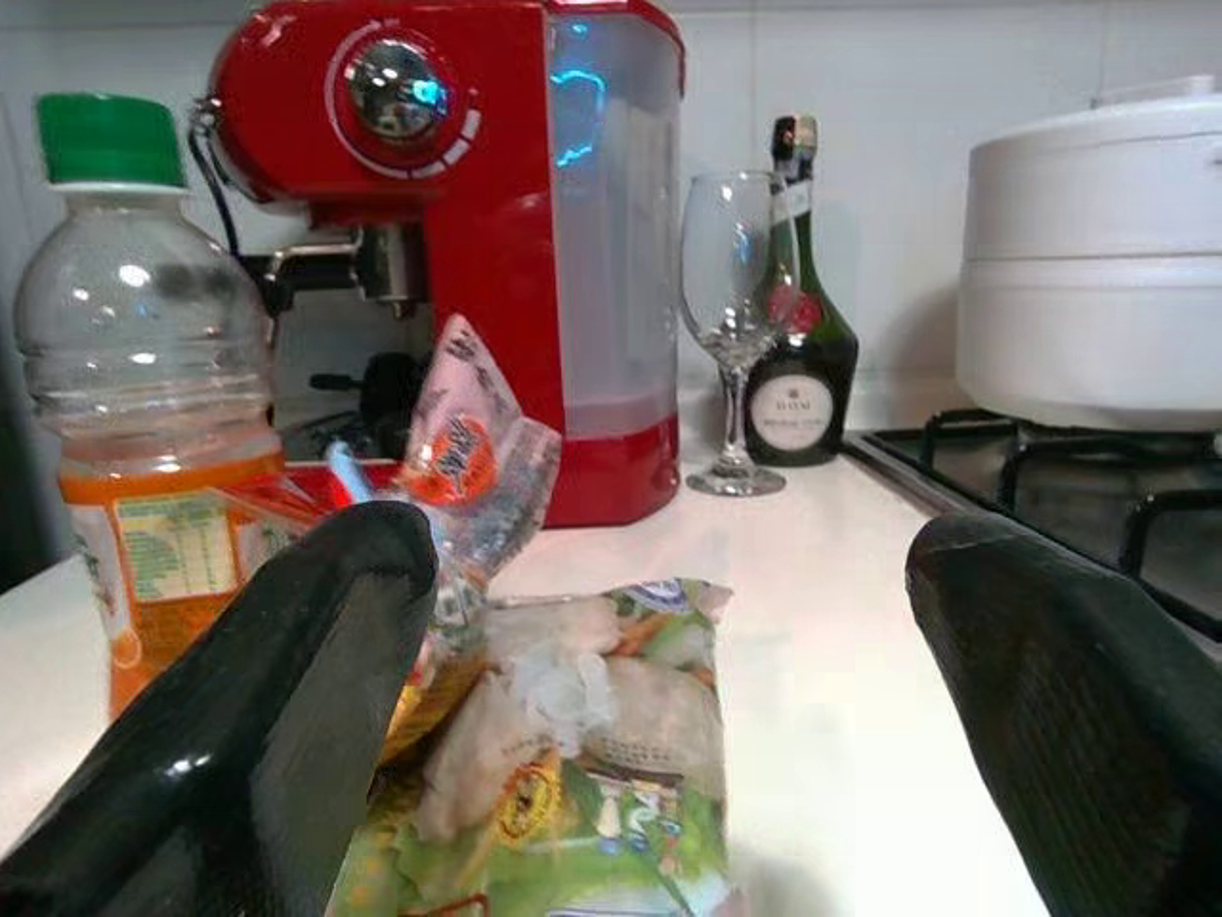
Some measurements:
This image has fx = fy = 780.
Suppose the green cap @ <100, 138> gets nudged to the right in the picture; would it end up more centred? yes
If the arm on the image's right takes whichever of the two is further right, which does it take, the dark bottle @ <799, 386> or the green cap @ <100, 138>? the dark bottle
